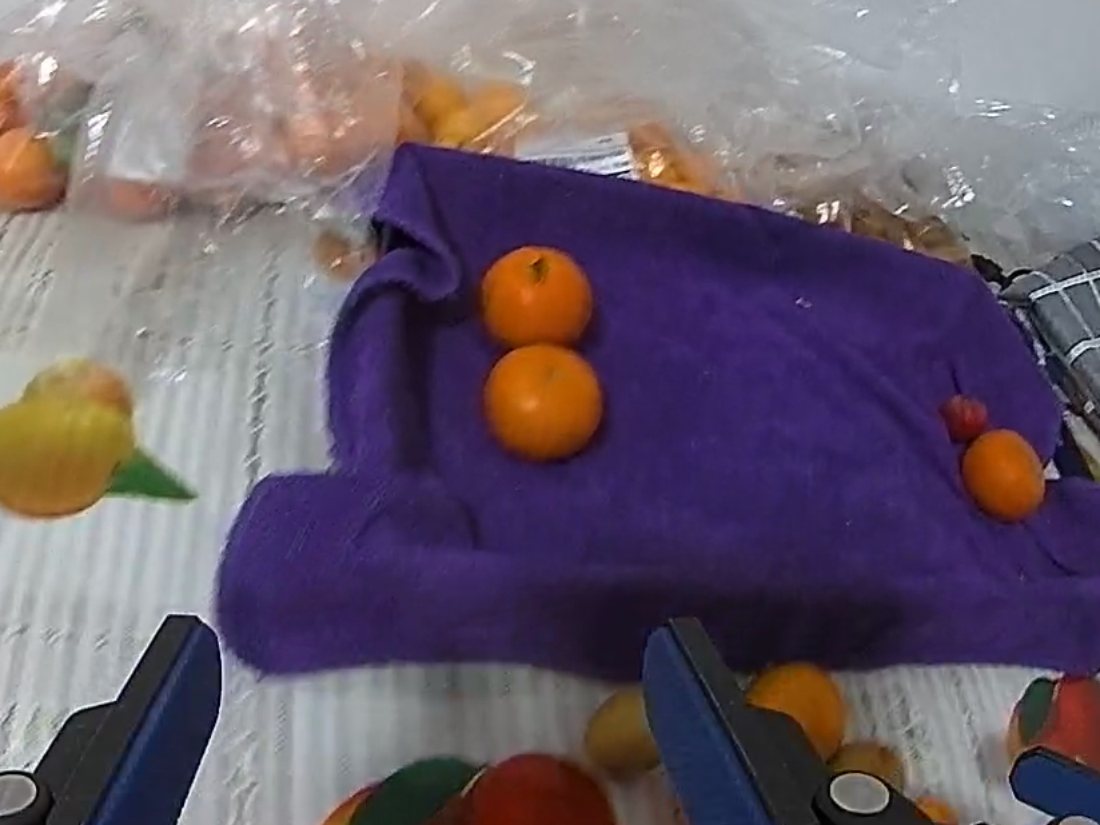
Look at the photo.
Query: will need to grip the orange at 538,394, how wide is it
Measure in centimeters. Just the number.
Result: 4.0
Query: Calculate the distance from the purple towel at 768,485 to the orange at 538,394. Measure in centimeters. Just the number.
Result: 10.0
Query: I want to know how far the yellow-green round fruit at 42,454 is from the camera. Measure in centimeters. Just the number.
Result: 24.7
